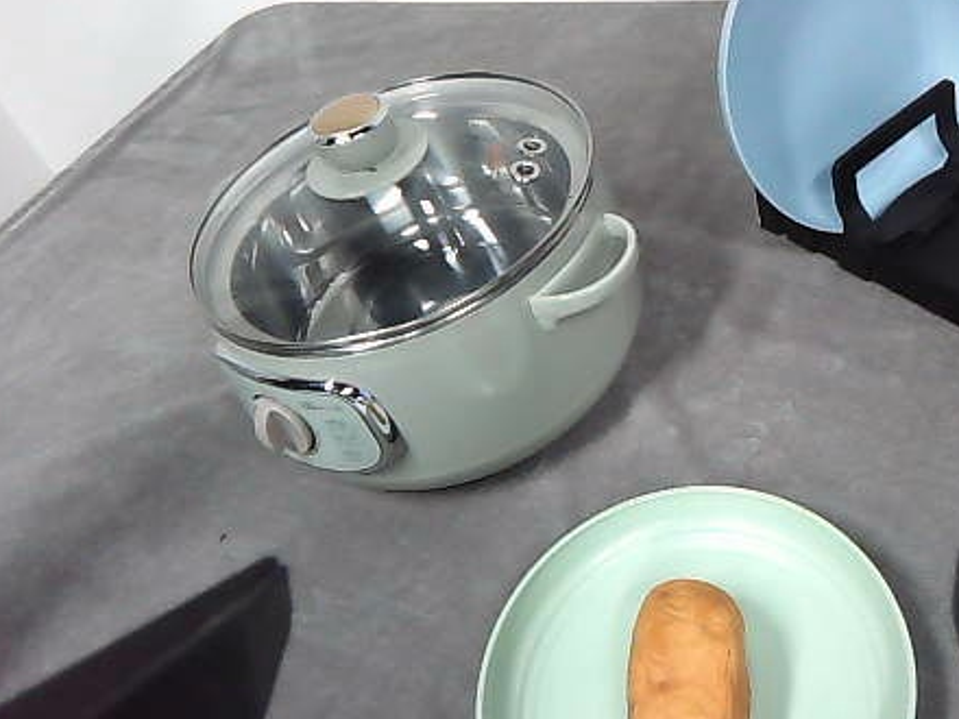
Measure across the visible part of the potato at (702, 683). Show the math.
Physical span: about 5.1 cm
Edge pixels: (628, 683), (748, 683)
Span in pixels = 748 - 628 = 120 px
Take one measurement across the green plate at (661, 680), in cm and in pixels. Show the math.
Physical span: about 19.8 cm
Edge pixels: (480, 680), (914, 680)
Span in pixels = 914 - 480 = 434 px
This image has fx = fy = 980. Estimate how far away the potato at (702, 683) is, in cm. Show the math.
Depth = focal length * physical span / span in pixels = 980 * 5.1 / 120 = 41.6 cm
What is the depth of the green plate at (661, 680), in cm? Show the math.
Depth = focal length * physical span / span in pixels = 980 * 19.8 / 434 = 44.7 cm
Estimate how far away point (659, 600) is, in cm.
44.9
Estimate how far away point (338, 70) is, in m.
0.998
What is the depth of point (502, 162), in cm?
61.1
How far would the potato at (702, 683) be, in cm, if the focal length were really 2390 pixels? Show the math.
Depth = focal length * physical span / span in pixels = 2390 * 5.1 / 120 = 101.6 cm
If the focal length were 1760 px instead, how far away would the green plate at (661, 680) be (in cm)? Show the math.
Depth = focal length * physical span / span in pixels = 1760 * 19.8 / 434 = 80.3 cm
